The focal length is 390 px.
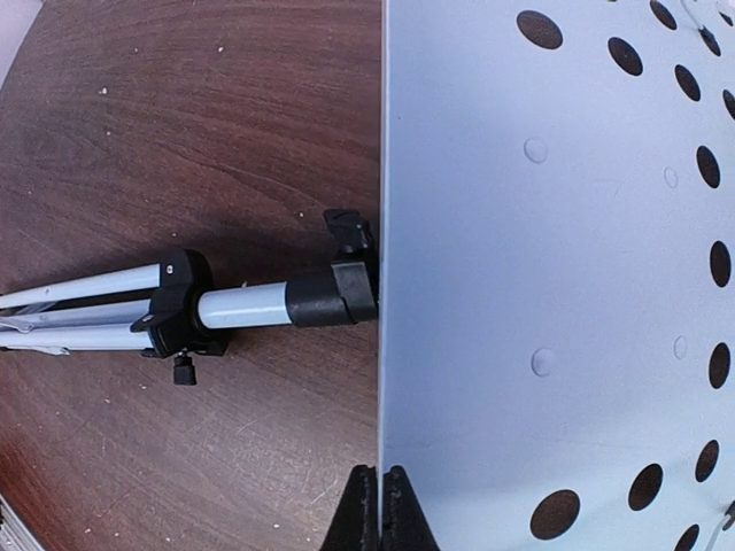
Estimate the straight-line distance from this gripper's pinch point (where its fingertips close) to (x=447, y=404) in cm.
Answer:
2.8

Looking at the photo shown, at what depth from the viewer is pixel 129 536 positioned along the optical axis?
23.3cm

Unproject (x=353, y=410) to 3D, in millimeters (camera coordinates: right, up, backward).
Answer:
(-11, -72, -197)

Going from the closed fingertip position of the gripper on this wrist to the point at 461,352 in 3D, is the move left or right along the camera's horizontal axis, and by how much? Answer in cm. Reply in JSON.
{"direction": "right", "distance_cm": 2.3}

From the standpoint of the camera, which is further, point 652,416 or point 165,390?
point 165,390

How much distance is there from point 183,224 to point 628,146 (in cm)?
24.9

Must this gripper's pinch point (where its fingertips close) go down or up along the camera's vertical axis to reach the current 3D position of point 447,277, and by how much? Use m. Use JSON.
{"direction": "up", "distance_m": 0.053}

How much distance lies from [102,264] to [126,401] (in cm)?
10.6

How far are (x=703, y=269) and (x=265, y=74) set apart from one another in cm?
26.6

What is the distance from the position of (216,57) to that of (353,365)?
0.236m

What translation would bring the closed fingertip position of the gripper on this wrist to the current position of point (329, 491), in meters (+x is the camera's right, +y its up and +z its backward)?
(-0.027, -0.070, -0.104)

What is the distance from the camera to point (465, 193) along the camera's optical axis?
0.114m

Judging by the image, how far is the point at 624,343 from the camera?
111 millimetres

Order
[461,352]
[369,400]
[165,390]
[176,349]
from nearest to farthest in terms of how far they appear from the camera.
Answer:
[461,352], [176,349], [369,400], [165,390]

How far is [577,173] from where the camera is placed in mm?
119

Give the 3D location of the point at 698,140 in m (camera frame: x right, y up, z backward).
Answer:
(0.141, 0.057, -0.121)

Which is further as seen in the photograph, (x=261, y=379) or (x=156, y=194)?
(x=156, y=194)

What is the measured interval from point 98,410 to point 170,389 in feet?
0.309

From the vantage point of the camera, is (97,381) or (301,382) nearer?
(301,382)

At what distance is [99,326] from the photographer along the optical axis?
182 mm

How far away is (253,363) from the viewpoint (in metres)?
0.213

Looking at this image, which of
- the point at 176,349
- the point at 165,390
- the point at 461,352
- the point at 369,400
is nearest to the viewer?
the point at 461,352

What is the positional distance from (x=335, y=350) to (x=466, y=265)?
112mm

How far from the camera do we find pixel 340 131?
21.2 centimetres

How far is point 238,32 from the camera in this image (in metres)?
0.239

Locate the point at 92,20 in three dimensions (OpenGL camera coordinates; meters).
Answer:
(-0.328, 0.296, -0.305)

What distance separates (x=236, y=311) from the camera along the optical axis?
0.173m
